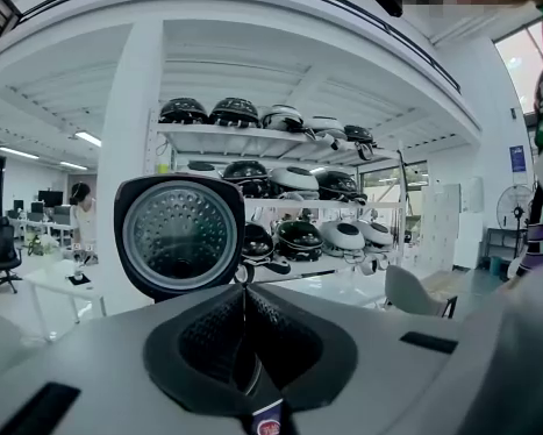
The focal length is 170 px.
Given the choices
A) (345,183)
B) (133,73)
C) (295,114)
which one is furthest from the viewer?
(345,183)

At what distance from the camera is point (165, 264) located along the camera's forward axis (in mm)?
325

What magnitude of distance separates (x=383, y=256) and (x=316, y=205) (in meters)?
0.798

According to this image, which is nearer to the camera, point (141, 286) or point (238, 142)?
point (141, 286)

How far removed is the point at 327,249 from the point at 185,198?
1320 mm

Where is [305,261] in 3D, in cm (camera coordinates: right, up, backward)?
(24.0, -30.8, -124.6)

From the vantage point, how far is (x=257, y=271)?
108.0cm

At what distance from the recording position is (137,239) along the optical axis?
0.287m

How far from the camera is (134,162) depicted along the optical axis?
0.714m

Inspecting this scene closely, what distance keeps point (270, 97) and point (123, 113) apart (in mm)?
2062

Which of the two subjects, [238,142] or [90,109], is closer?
[238,142]

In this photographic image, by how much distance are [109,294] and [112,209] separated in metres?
0.490

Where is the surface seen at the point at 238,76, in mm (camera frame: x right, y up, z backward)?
(-327, 1655, -1665)

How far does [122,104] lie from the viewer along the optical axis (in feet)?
2.028

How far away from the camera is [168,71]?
137.1 centimetres

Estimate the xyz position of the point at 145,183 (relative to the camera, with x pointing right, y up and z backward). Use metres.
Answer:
(-0.228, 0.060, -0.267)

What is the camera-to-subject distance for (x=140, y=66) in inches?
24.21

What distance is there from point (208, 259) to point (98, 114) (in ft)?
11.670

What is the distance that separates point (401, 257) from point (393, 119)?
2.582 metres

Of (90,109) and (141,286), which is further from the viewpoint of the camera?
(90,109)

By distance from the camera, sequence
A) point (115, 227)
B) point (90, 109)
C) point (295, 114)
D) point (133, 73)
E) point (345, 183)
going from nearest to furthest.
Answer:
point (115, 227) → point (133, 73) → point (295, 114) → point (345, 183) → point (90, 109)

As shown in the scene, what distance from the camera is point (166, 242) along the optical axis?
0.317 metres

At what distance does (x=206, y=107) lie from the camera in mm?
2303
